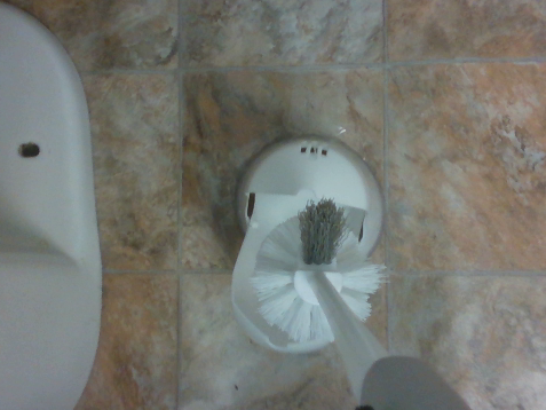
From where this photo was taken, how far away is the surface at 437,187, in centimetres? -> about 65 centimetres
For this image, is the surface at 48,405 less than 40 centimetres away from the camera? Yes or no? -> no
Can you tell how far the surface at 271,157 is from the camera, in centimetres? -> about 50 centimetres
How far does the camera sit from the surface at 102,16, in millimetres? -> about 673 millimetres
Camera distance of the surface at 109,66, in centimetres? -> about 67 centimetres
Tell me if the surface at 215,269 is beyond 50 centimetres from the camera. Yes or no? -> yes
